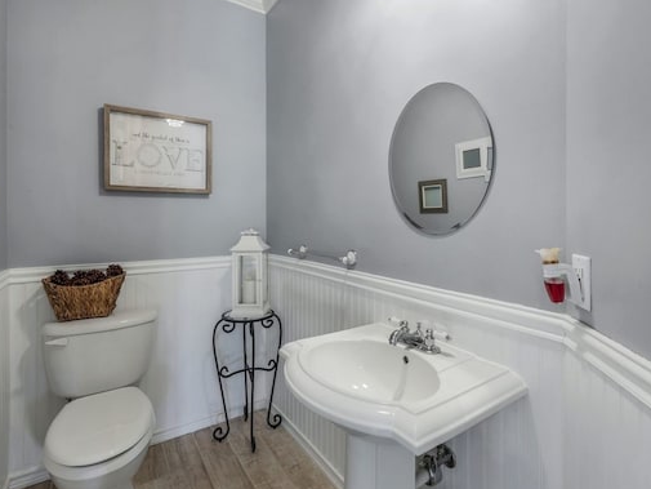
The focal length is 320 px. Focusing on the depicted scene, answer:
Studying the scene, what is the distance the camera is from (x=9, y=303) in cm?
155

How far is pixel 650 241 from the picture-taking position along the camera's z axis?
0.52m

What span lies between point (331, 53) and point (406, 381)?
4.81ft

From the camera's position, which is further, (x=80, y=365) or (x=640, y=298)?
(x=80, y=365)

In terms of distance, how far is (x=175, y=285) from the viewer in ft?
6.34

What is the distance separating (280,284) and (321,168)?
79 cm

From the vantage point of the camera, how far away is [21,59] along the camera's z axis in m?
1.53

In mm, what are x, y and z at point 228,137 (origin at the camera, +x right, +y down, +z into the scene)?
(-608, -682, 2047)

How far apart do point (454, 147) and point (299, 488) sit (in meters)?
1.65

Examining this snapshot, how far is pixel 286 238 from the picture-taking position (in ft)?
6.47

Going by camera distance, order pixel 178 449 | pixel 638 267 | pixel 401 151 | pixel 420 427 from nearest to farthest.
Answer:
1. pixel 638 267
2. pixel 420 427
3. pixel 401 151
4. pixel 178 449

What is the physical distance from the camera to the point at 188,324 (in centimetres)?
198

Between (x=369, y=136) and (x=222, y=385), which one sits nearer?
(x=369, y=136)

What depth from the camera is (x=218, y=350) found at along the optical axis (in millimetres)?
2068

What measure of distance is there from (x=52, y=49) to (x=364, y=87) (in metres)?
1.54

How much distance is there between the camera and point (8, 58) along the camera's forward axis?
1497 millimetres

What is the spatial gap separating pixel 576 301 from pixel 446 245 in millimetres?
399

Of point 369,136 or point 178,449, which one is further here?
point 178,449

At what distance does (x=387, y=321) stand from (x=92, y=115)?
5.88 ft

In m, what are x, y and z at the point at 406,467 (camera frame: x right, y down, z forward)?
(0.23, 0.63, 0.94)

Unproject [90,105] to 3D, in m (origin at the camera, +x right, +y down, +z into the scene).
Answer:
(-1.21, -0.72, 1.68)

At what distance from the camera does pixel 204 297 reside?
6.62 ft

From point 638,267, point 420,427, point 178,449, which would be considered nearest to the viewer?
point 638,267
